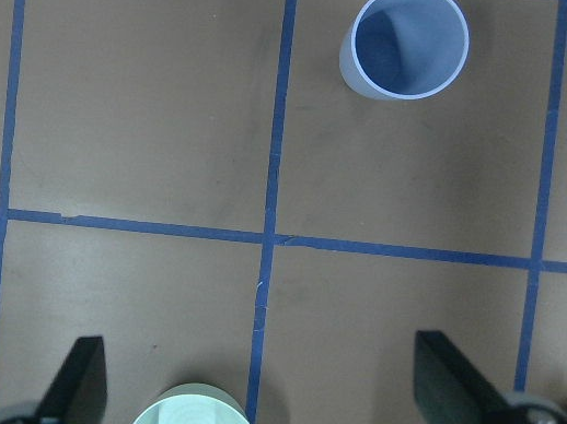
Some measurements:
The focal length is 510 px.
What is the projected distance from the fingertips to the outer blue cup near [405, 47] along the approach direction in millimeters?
281 mm

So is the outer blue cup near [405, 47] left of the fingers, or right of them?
right

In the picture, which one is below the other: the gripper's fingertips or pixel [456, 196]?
the gripper's fingertips

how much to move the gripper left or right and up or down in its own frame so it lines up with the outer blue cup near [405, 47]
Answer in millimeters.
right 145 mm, then up 130 mm

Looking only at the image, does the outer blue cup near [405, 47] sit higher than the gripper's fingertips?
yes

